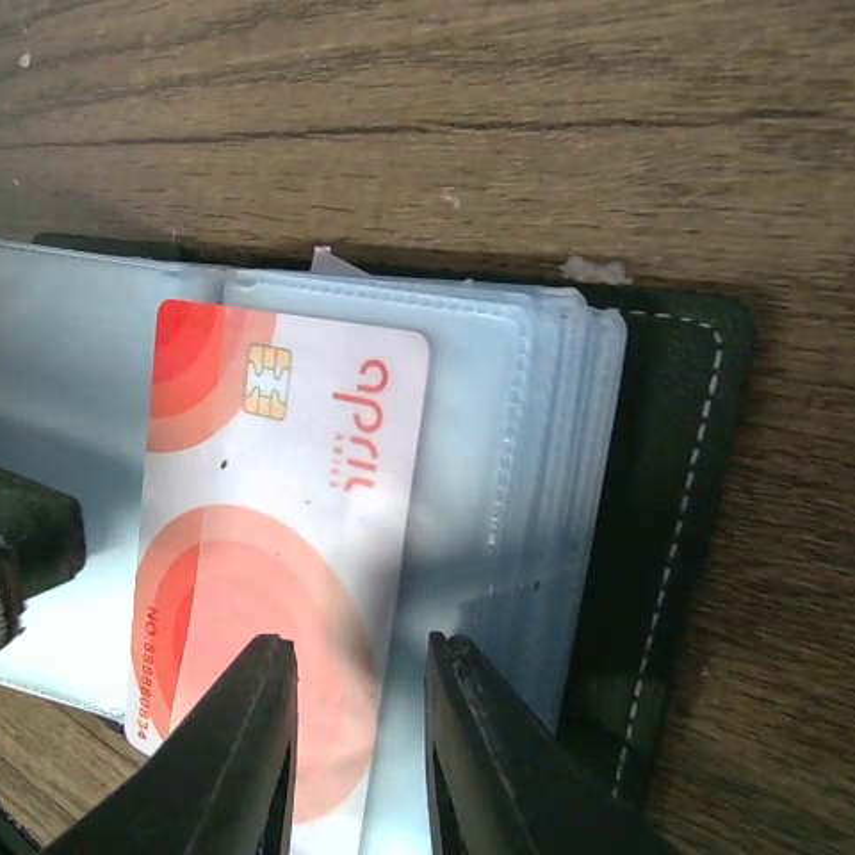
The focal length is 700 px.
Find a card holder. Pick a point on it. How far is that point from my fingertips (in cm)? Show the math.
Where the fingertips would meet: at (362, 678), depth ≈ 9.5 cm
Card holder: at (688, 355), depth ≈ 8.4 cm
Forward = object depth - fingertip depth = 8.4 - 9.5 = -1.1 cm
Right of the fingertips ≈ 3.9 cm
Down from the fingertips ≈ -4.3 cm
Straight-line distance = √(forward² + right² + down²) = √((-1.1)² + 3.9² + (-4.3)²) = 5.9 cm
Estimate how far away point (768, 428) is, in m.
0.082
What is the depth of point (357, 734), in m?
0.103
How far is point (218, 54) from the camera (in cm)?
13.4
